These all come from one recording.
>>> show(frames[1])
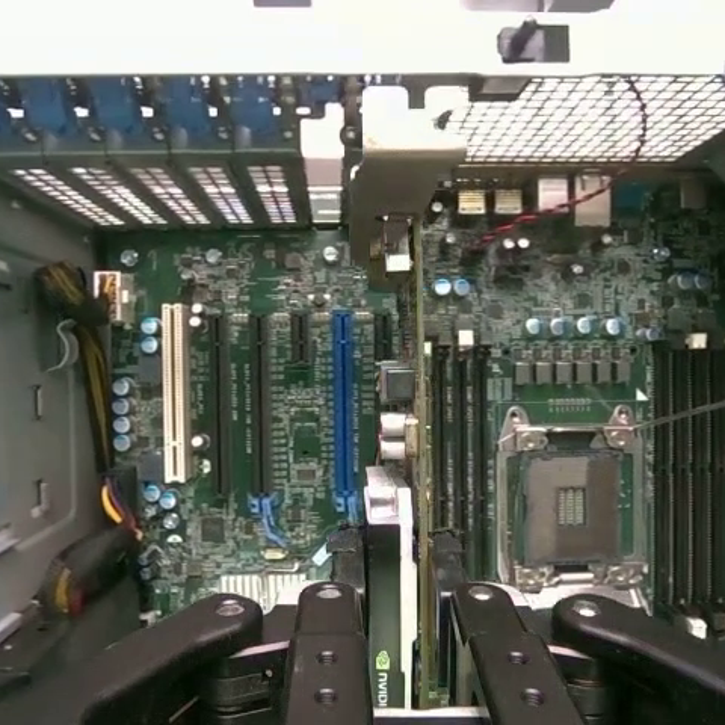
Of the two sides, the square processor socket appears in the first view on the right.
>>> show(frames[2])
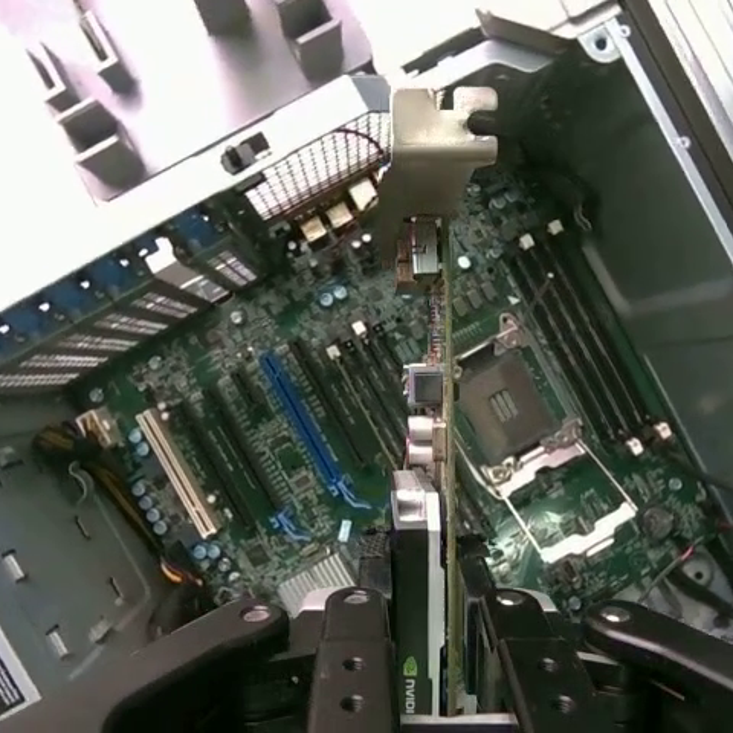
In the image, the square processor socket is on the right.
